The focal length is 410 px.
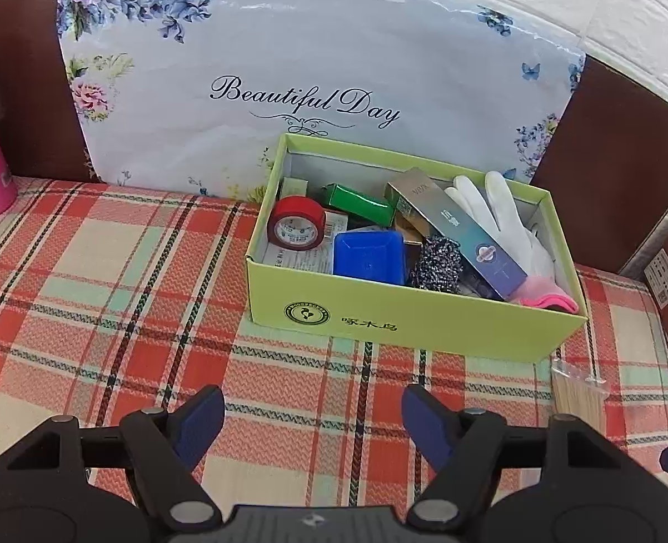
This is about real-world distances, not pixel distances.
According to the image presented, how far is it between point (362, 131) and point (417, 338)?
19.2cm

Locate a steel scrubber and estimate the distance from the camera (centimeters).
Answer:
[438, 263], 31.3 centimeters

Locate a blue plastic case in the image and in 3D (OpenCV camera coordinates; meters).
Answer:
[369,254], at (0.027, -0.013, 0.312)

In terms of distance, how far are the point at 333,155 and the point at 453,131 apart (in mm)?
116

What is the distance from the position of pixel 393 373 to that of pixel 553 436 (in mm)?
261

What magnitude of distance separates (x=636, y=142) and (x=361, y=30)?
0.981 ft

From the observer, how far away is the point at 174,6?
27.5 centimetres

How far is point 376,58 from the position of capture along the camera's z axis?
1.021 ft

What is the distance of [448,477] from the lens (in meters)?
0.069

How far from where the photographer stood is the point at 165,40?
29.8 cm

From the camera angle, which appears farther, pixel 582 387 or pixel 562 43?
pixel 582 387

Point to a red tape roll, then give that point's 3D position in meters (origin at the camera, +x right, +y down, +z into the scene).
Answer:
(297, 222), at (-0.030, -0.039, 0.330)

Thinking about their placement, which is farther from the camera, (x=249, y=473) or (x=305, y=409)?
(x=305, y=409)

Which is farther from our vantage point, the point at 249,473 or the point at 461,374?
the point at 461,374

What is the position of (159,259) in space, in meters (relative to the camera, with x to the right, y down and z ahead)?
(-0.166, -0.013, 0.369)

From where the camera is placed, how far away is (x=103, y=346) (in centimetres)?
30.7

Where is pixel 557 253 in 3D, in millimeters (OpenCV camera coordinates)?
(212, -19, 351)

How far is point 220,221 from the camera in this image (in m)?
0.410

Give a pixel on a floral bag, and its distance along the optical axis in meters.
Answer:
(319, 82), 0.332 meters

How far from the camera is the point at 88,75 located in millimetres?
316

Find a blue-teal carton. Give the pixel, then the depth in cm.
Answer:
(463,232), 33.8 cm

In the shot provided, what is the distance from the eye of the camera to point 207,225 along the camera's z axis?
1.326 ft

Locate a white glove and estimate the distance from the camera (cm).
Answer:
(502, 215), 37.0 cm
